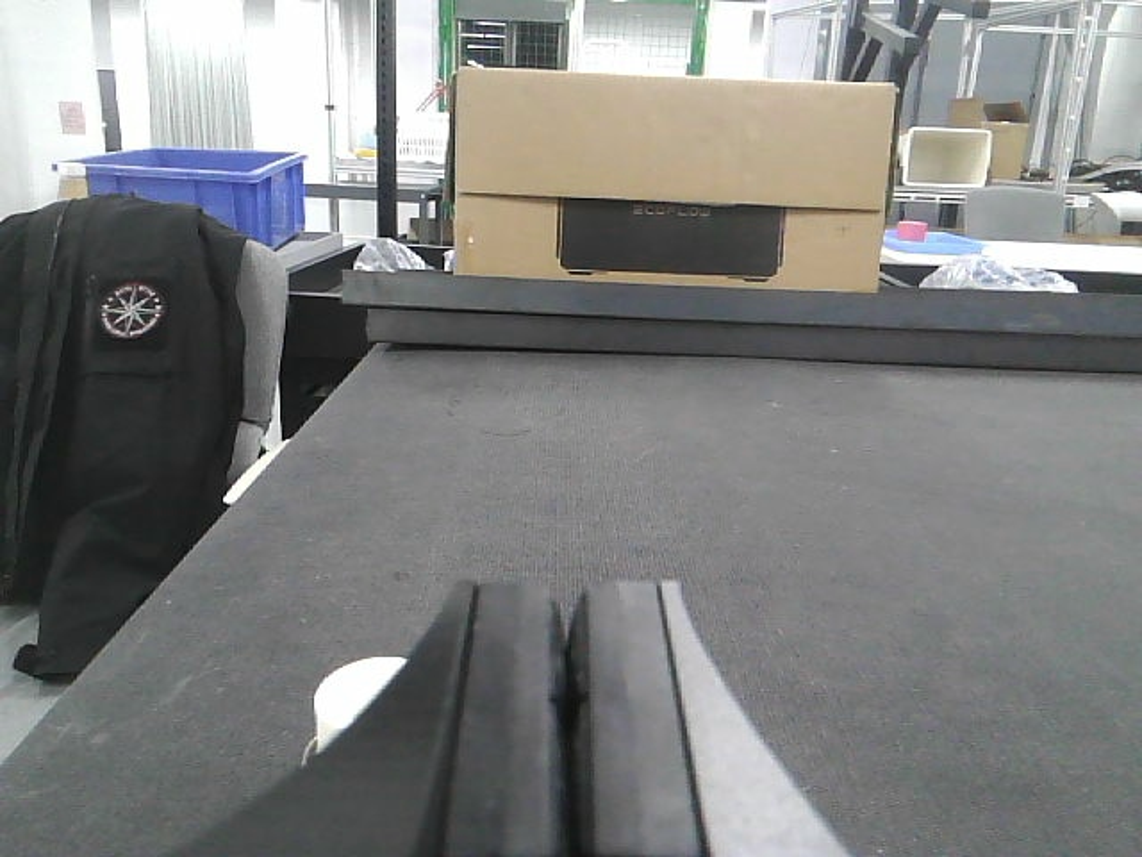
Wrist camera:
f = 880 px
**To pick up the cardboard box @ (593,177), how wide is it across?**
0.214 m

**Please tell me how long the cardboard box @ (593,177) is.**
0.462 m

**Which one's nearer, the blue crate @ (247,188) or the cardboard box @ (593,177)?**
the cardboard box

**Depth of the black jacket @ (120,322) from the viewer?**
1.055 m

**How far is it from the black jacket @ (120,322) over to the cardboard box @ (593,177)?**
0.586 m

